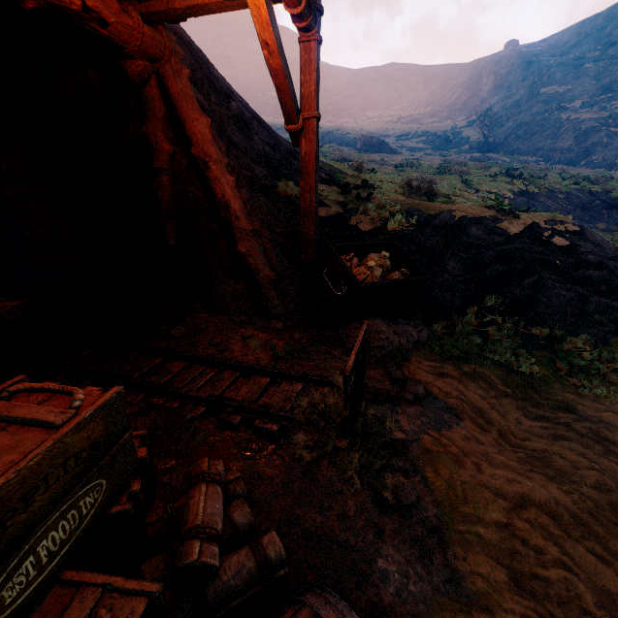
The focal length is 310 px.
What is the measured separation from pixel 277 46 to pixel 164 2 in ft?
5.96

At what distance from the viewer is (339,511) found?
7.90 ft

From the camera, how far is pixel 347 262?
5092mm

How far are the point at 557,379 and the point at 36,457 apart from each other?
6.15 m

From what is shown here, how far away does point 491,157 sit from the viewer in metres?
41.1

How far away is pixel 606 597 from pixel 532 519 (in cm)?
54

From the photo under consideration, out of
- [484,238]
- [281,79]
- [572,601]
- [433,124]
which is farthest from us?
[433,124]

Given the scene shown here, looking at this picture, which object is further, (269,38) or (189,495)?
(269,38)

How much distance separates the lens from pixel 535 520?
102 inches

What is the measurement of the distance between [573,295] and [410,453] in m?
5.52

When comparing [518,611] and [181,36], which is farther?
[181,36]

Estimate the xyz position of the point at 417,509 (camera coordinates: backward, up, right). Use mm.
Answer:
(-2491, -1613, 871)

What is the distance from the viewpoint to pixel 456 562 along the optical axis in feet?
7.28

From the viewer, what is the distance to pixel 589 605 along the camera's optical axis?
82.6 inches

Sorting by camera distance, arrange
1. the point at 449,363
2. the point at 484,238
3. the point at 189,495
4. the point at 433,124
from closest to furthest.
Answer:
the point at 189,495, the point at 449,363, the point at 484,238, the point at 433,124

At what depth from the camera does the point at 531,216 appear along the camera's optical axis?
755 centimetres

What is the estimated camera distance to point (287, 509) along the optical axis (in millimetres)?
2368

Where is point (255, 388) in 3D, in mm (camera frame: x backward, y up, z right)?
(-3544, -909, -611)

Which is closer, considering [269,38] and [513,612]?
[513,612]

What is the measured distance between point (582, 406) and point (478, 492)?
272cm

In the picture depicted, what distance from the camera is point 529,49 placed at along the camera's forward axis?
65.1 meters

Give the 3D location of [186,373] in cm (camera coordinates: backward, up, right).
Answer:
(-385, -80, -152)

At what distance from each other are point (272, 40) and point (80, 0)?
211 centimetres
